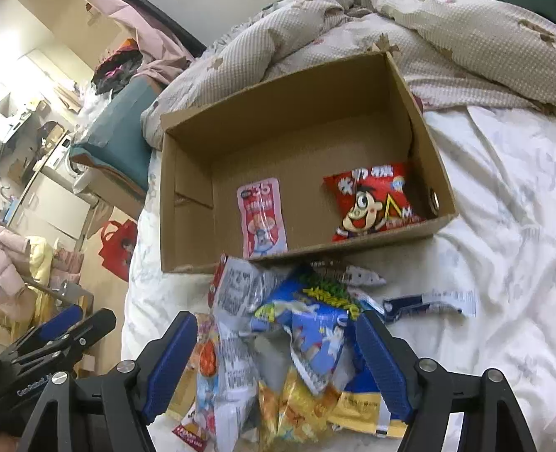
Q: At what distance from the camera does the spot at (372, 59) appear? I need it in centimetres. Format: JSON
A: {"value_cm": 21.0}
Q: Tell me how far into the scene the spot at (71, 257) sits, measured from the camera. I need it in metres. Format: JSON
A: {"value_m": 1.735}
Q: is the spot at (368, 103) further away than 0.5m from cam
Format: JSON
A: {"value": false}
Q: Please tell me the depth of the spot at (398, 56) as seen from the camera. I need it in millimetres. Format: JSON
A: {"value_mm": 362}
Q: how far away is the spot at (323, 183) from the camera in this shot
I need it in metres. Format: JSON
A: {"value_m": 0.304}
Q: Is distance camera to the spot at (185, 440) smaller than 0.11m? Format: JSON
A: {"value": false}
